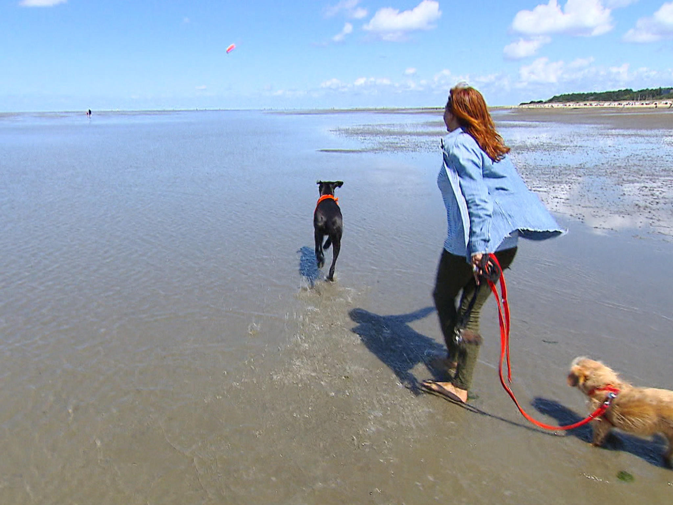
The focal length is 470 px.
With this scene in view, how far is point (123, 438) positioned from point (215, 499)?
2.98 feet

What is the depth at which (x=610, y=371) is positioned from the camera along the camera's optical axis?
128 inches

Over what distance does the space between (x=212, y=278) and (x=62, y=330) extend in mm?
1834

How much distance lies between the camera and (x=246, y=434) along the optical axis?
3.31 metres

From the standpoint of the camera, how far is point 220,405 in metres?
3.61

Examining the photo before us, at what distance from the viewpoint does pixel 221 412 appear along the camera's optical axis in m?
3.54

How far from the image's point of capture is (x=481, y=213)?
310 cm

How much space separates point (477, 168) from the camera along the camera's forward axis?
3.13 m

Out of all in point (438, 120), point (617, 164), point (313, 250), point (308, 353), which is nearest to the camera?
point (308, 353)

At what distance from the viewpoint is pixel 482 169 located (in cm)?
320

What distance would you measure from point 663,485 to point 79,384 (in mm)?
4274

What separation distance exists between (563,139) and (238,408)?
83.1ft

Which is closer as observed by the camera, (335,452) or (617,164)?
(335,452)

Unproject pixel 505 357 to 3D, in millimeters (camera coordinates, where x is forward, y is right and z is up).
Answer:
(4383, 1591, -991)

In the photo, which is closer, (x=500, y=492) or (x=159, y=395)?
(x=500, y=492)

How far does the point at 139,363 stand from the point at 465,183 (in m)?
3.16

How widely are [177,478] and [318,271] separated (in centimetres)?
378

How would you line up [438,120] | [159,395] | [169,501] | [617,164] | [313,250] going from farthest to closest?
1. [438,120]
2. [617,164]
3. [313,250]
4. [159,395]
5. [169,501]

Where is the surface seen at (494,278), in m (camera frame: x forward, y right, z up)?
(3.33, 1.13, -0.18)

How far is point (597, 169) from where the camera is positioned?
14133 millimetres

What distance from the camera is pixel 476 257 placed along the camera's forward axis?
315 centimetres

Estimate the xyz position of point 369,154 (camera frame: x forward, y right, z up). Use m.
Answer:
(19.12, 1.37, 4.03)

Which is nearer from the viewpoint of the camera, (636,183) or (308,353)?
(308,353)
